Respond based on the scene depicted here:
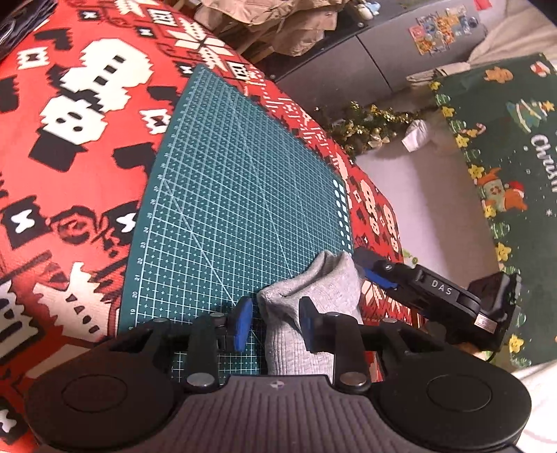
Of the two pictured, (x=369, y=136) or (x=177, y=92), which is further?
(x=369, y=136)

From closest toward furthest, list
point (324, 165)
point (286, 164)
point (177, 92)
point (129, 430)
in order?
1. point (129, 430)
2. point (177, 92)
3. point (286, 164)
4. point (324, 165)

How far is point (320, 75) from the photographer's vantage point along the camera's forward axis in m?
1.335

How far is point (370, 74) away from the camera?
1.278 meters

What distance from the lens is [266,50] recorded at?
125.0 centimetres

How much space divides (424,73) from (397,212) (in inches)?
33.23

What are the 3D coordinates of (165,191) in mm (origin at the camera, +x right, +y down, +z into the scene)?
(-77, -36, 163)

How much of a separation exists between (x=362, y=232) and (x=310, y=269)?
21.4 cm

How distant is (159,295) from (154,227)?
4.2cm

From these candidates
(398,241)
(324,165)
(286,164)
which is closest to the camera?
(286,164)

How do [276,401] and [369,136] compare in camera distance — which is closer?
[276,401]

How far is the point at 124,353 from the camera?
64mm

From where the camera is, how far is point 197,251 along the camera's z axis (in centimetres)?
17.3

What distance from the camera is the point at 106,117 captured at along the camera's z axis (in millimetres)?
135

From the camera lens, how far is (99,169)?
0.128 meters

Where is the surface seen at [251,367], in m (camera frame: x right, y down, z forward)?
(-0.020, 0.092, 0.179)

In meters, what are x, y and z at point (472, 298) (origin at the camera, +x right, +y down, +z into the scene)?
(0.186, 0.052, 0.193)

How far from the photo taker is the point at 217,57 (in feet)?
0.828

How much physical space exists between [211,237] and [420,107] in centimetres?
159.3

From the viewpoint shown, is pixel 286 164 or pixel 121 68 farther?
pixel 286 164

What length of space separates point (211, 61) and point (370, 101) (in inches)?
62.54

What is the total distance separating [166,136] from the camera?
0.569 ft

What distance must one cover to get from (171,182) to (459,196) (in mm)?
1313
